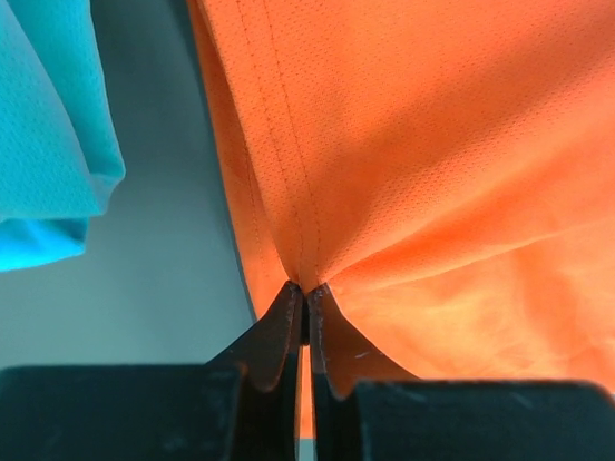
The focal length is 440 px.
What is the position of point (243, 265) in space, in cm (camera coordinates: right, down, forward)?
(-2.8, 1.5, 18.7)

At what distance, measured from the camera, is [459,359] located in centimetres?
25.2

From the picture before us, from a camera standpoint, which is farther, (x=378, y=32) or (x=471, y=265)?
(x=471, y=265)

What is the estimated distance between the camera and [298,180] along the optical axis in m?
0.149

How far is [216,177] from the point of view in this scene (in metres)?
0.164

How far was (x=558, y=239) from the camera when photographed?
0.208 m

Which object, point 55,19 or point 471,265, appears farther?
point 471,265

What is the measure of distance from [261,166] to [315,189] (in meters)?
0.021

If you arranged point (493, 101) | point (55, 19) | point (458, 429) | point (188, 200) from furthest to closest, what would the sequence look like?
point (188, 200), point (493, 101), point (55, 19), point (458, 429)

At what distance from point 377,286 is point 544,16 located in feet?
0.367

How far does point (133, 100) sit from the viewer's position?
0.463 ft

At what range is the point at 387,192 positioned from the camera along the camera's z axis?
149 millimetres

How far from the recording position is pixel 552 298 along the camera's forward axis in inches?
9.12

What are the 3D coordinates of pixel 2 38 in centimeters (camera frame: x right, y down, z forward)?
(-5.5, -3.5, 7.8)

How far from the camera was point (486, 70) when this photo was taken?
142 mm

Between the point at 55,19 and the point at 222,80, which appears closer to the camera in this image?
the point at 55,19

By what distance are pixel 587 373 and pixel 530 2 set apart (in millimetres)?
250

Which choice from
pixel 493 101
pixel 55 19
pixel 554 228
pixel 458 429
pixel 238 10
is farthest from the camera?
pixel 554 228

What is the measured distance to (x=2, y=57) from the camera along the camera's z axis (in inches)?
3.08

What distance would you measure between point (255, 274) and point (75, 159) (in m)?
0.102

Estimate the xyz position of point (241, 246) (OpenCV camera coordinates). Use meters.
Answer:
(-0.027, 0.007, 0.178)

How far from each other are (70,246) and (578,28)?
6.87 inches

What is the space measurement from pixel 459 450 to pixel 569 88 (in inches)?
5.93
